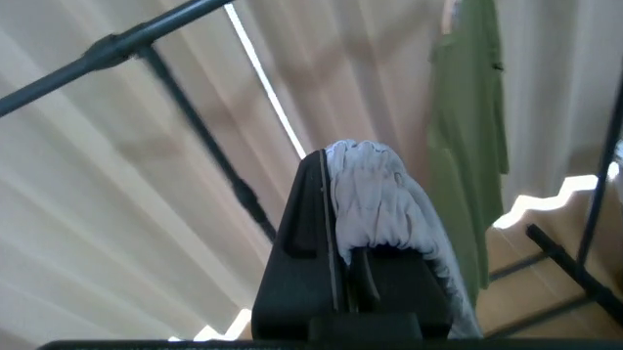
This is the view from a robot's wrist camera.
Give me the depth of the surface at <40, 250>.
about 70.3 centimetres
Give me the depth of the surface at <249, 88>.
about 58.4 centimetres
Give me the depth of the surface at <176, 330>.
about 96.3 centimetres
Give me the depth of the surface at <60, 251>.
about 71.5 centimetres
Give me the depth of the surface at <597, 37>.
about 68.1 centimetres
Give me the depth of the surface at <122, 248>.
about 74.4 centimetres
